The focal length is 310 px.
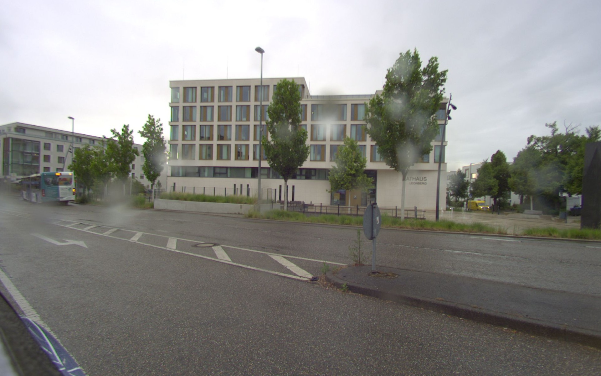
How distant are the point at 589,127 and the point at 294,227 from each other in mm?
28186

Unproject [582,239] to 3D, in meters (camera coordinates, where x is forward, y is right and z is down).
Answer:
(9.99, 9.15, 1.65)

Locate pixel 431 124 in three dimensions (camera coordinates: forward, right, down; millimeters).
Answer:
(15271, 6639, -2953)

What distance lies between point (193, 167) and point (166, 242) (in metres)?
47.8

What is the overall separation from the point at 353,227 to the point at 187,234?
22.3ft

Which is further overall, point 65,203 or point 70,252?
point 65,203

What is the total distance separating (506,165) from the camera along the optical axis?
67.8m

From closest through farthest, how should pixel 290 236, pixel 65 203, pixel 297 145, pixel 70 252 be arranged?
pixel 70 252 → pixel 290 236 → pixel 297 145 → pixel 65 203

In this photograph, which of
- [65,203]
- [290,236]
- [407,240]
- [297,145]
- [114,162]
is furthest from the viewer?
[65,203]

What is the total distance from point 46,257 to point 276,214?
11.3 meters

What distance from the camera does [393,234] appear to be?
1141cm

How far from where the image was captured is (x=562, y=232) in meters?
11.1

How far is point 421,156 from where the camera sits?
14911 mm

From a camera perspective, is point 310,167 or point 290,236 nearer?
point 290,236

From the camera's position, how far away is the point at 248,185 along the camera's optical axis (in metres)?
53.4

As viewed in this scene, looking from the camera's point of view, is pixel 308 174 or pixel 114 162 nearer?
pixel 114 162

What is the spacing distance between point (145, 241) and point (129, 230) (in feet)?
11.2

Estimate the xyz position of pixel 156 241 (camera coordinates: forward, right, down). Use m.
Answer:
(9.62, -4.31, 1.63)

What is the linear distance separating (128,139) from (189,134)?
85.6ft

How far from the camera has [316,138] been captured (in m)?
51.9

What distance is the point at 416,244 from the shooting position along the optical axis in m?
9.08

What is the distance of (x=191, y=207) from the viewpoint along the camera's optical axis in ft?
71.2

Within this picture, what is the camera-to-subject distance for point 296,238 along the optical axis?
10256 mm
